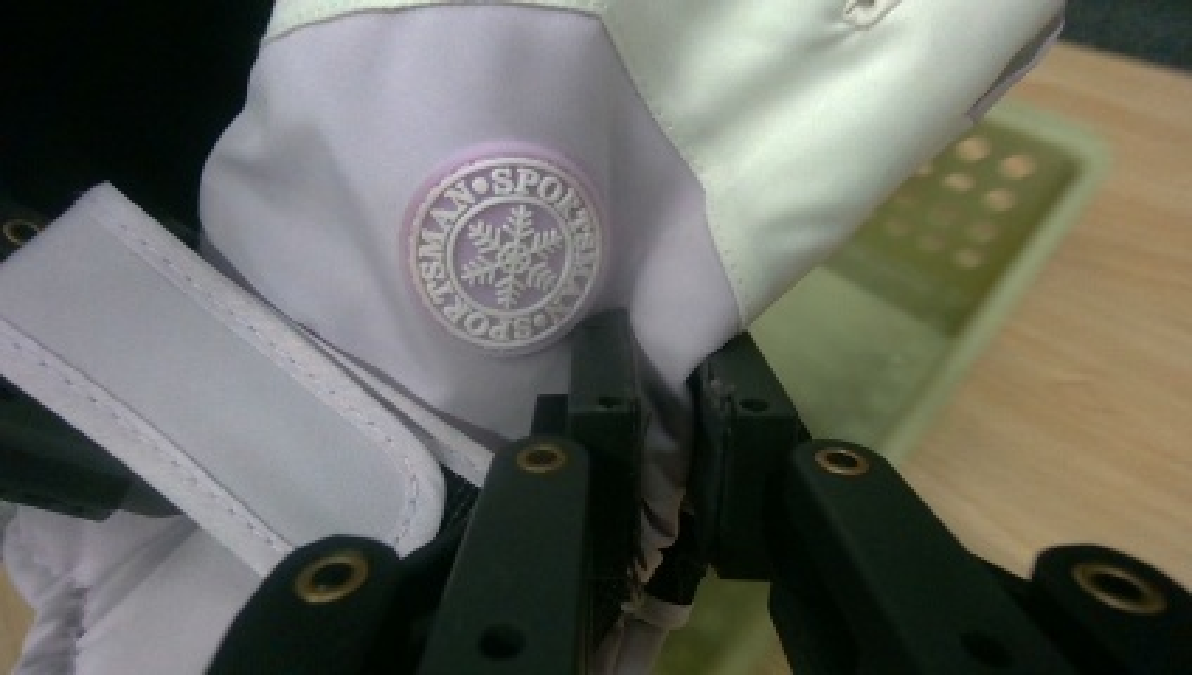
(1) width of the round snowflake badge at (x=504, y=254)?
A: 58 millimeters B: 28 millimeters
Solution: B
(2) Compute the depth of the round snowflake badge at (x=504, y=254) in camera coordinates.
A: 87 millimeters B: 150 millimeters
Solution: A
